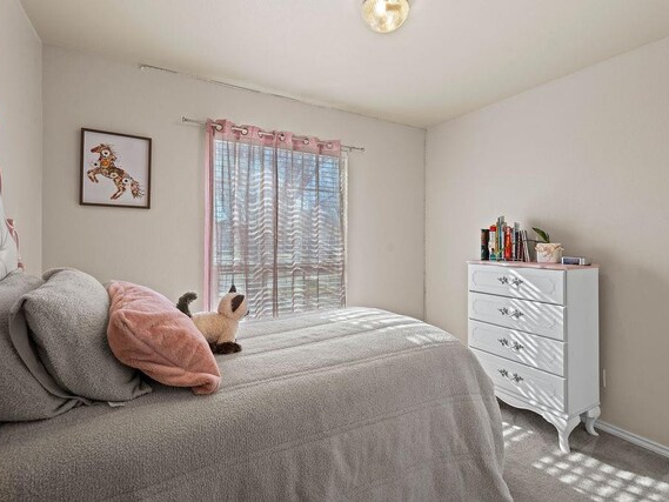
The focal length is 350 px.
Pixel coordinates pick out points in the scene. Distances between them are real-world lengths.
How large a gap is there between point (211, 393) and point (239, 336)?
64cm

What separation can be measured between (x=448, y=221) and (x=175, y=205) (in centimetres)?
255

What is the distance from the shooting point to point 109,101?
250 centimetres

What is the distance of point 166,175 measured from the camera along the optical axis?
268cm

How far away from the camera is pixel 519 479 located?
1.89m

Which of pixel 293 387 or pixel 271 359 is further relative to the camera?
pixel 271 359

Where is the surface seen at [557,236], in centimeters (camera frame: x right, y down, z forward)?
(175, -11, 268)

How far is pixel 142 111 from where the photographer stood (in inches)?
102

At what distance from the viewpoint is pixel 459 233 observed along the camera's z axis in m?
3.49

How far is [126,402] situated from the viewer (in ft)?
3.67

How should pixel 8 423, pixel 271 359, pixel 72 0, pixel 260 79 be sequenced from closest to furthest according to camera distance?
pixel 8 423, pixel 271 359, pixel 72 0, pixel 260 79

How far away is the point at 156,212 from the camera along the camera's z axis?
2.65m

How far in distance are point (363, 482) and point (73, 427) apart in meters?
0.95

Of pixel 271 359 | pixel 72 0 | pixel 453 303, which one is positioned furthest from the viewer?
pixel 453 303

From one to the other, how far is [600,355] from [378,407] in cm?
202

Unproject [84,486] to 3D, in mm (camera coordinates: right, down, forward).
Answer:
(-609, 573, 881)

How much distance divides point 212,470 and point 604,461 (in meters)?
2.31

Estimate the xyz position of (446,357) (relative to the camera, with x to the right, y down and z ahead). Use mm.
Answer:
(538, 514, 1665)

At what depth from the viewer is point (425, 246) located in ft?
12.8

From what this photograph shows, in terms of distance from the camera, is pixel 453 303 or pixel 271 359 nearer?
pixel 271 359

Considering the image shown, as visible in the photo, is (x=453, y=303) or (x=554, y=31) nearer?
(x=554, y=31)

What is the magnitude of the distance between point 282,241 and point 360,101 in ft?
4.73

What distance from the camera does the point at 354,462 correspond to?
1279 mm
